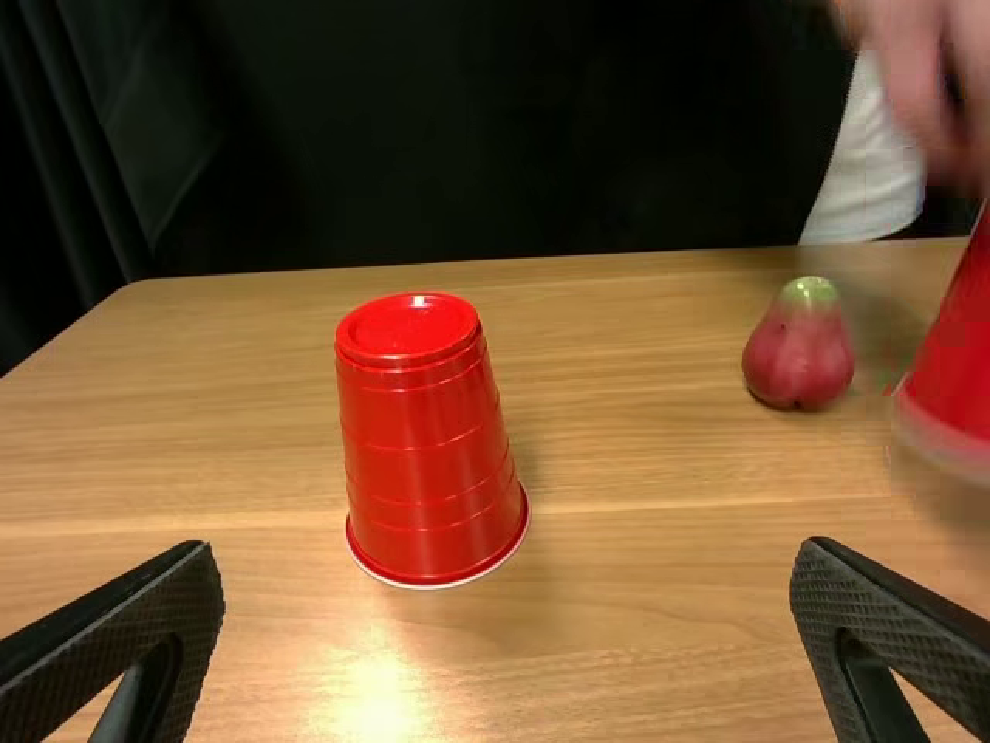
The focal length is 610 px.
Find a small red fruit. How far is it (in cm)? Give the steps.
Location: (800, 347)
Endpoints: (785, 287), (806, 411)
Apparent span = √((806 - 785)² + (411 - 287)²) = 126 px
Actual span ≈ 7.7 cm
Distance = focal length × actual span / apparent span = 610 × 7.7 / 126 = 37.3 cm
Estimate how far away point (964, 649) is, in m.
0.059
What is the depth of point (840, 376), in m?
0.359
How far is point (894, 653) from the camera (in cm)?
6.2
